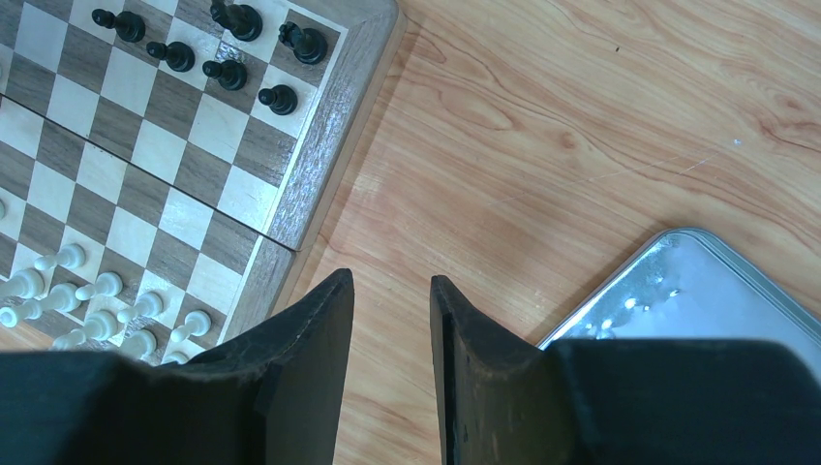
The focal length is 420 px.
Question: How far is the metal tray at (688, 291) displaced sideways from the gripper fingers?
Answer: Right 16.1 centimeters

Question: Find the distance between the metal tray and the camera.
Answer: Approximately 22.6 centimeters

